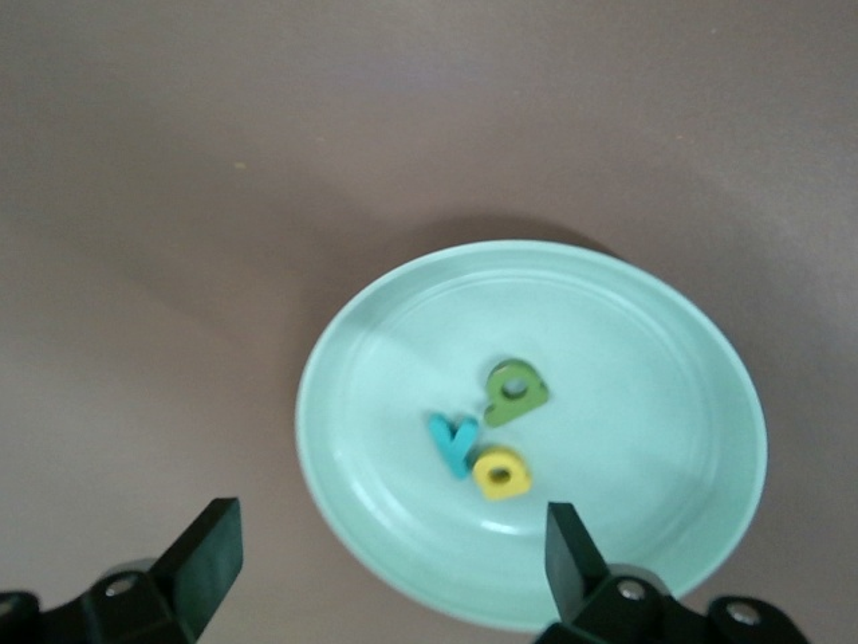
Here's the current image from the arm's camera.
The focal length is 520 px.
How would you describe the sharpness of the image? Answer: Slightly blurry and soft.
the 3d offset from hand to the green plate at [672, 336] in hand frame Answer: Right: 4.2 inches, up: 2.0 inches, forward: 1.8 inches
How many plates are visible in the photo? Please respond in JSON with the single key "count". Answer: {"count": 1}
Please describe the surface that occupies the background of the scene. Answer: The background is a plain, smooth, brownish-grey surface.
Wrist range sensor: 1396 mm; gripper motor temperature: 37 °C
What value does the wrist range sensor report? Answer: 1396 mm
